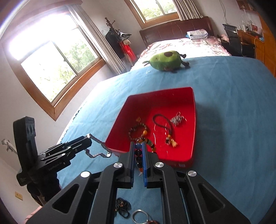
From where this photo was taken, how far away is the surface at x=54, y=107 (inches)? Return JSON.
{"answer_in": 45.1}
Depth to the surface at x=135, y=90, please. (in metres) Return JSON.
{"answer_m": 0.557}
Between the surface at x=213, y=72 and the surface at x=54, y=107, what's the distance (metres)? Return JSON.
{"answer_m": 1.702}
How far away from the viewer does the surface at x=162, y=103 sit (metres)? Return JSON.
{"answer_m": 0.390}
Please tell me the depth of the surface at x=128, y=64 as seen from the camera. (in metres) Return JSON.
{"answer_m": 2.301}
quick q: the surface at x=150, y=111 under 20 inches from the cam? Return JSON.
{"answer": true}
